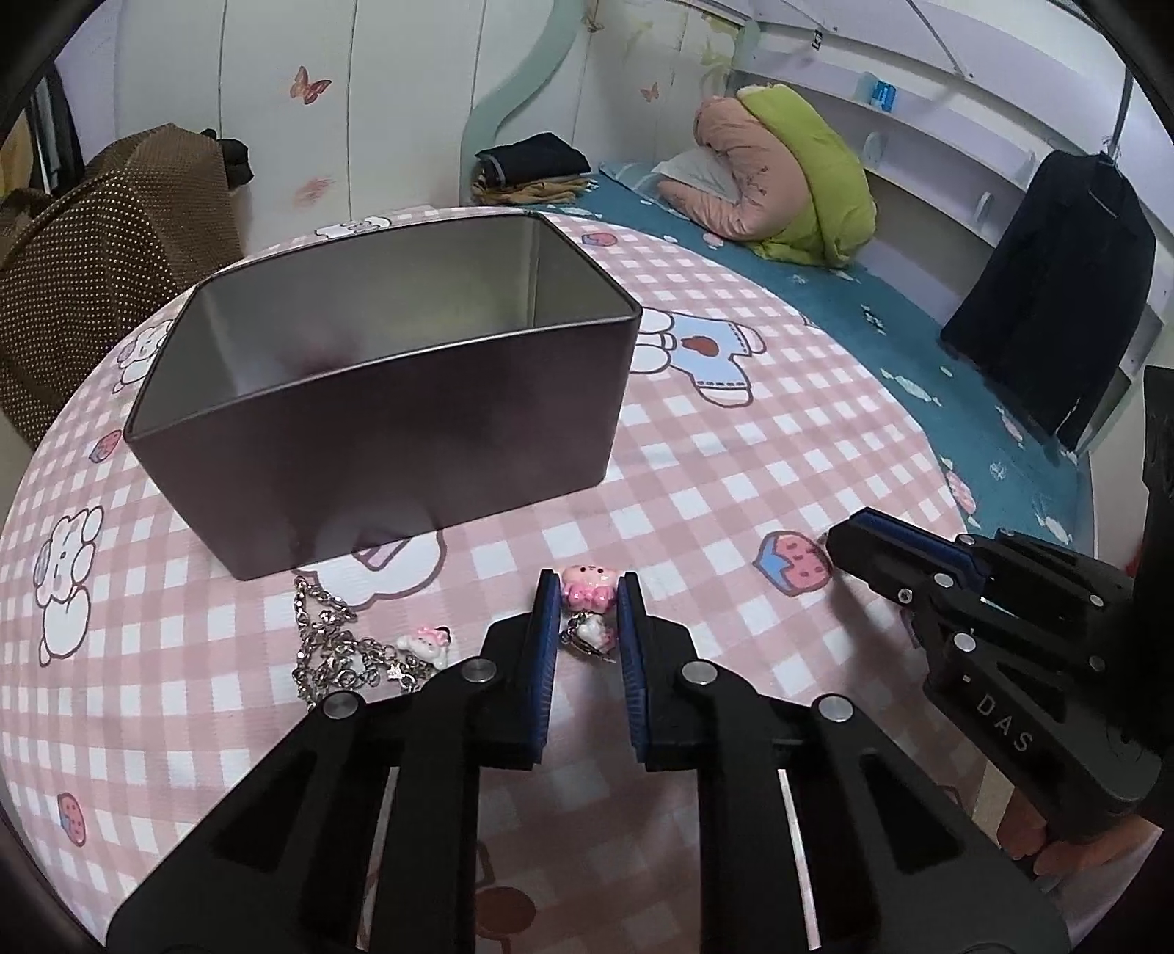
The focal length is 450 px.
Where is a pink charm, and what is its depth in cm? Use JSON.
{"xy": [588, 588], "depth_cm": 12.4}
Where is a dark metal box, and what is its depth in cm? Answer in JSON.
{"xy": [368, 389], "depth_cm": 9.1}
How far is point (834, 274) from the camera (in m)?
1.188
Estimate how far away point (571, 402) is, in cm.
12.4
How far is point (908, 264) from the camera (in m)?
1.169
